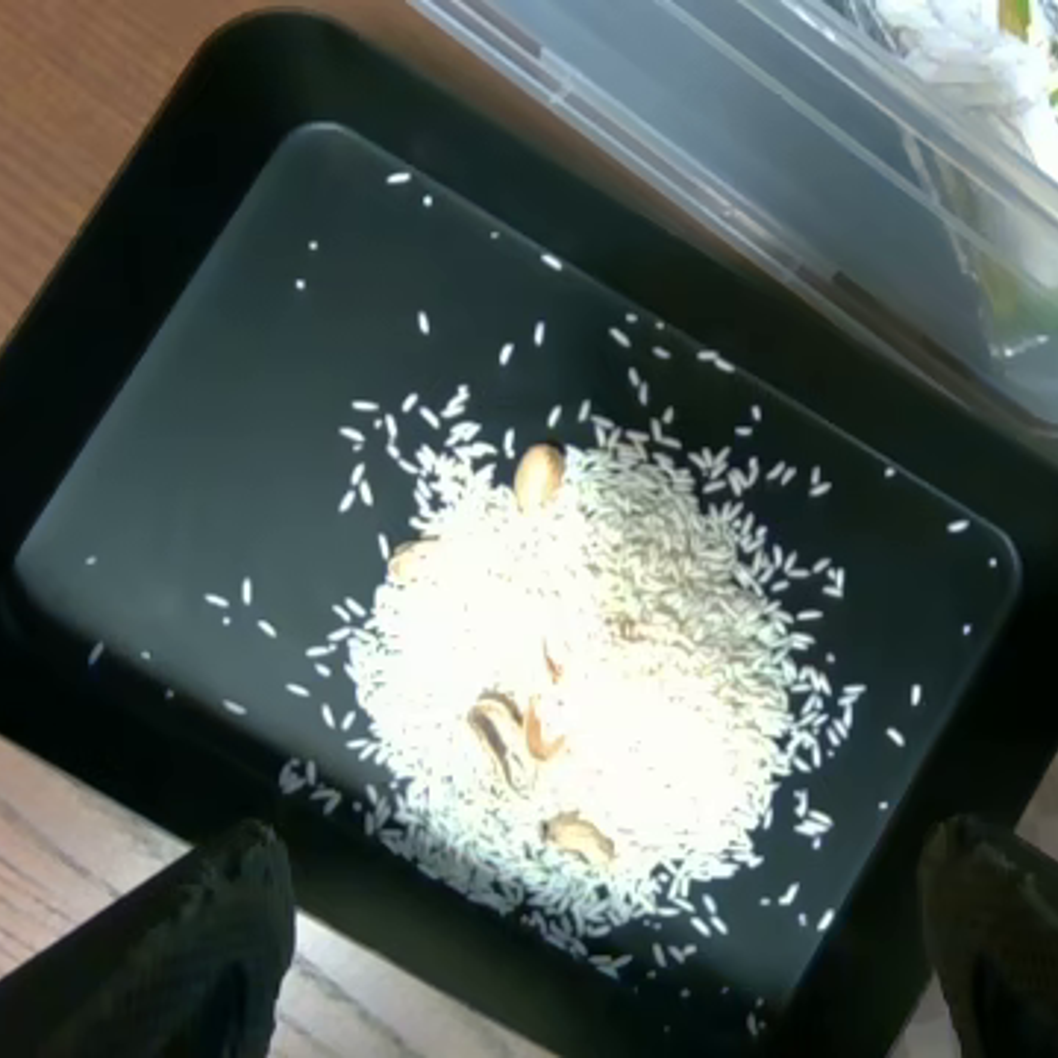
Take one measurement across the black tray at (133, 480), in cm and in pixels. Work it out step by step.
Physical size ≈ 19.3 cm
Edge pixels: (312, 910), (705, 258)
Size in the image = sqrt((705 - 312)^2 + (910 - 258)^2) = 761 px
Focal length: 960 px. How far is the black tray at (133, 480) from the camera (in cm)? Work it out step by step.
Depth = focal length * physical size / size in the image = 960 * 19.3 / 761 = 24.3 cm
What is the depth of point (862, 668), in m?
0.27
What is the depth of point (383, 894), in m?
0.25
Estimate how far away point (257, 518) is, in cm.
26.2
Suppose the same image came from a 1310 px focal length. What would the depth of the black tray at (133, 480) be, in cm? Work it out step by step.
Depth = focal length * physical size / size in the image = 1310 * 19.3 / 761 = 33.2 cm
